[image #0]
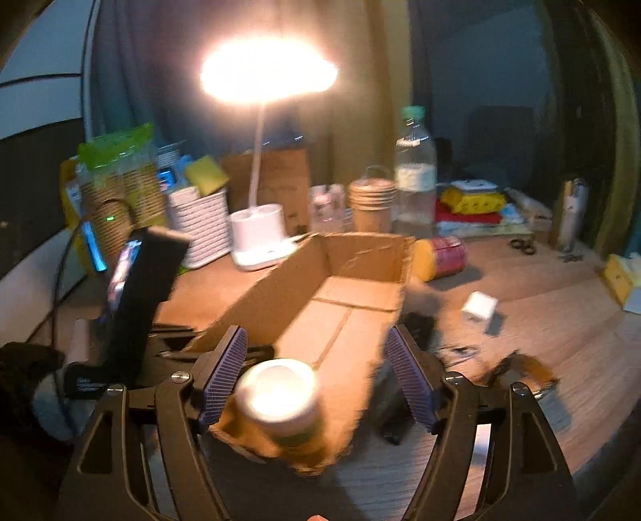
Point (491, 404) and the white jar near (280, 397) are 3.5 inches apart.
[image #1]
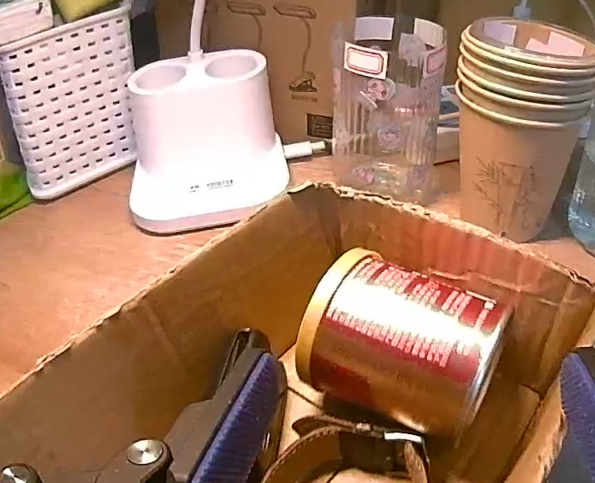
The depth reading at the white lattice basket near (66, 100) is 11.5 inches.
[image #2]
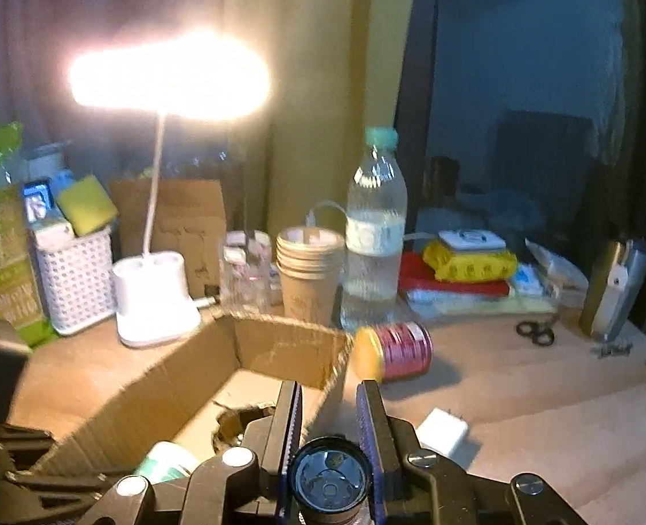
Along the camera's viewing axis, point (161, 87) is 9.0 inches out.
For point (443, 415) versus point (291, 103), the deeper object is point (291, 103).
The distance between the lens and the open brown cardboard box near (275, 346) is 12.4 inches.
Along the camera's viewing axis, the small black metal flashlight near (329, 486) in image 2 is 2.9 inches out.
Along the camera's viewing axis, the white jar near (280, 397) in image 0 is 4.0 inches out.
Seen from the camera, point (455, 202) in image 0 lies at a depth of 17.0 inches.
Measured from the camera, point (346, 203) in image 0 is 15.6 inches away.
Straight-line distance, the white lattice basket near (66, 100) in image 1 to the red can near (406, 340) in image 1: 10.5 inches.
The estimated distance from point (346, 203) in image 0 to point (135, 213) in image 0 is 13.2 inches.
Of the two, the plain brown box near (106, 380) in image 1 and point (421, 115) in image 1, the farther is point (421, 115) in image 1.
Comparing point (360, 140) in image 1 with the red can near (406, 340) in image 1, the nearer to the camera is the red can near (406, 340) in image 1.
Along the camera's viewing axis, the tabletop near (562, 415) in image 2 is 10.9 inches out.
